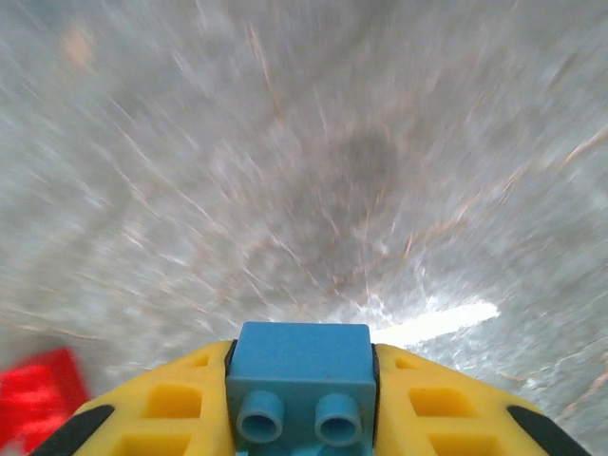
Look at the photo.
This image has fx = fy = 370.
Operator: How much greater is the camera distance to point (137,160) than to the light blue lego seen at (302,376)? Answer in a sentence.
Robot: The gap is 105 millimetres.
Operator: Which is closer to where the photo was taken from, point (453,20) or point (23,233)? Tell me briefly.
Robot: Point (453,20).
Operator: What depth does the camera see point (317,438) at? Tell me briefly.
Robot: 76 millimetres.
Operator: Estimate how far from the lens point (102,50) is. Tell me briefly.
Robot: About 169 millimetres from the camera.
Operator: From the camera, how far is point (158,209)? Tell me briefly.
Robot: About 179 millimetres from the camera.
Operator: Estimate the camera's range to point (225,169). Answer in a sentence.
Robot: I'd estimate 171 millimetres.
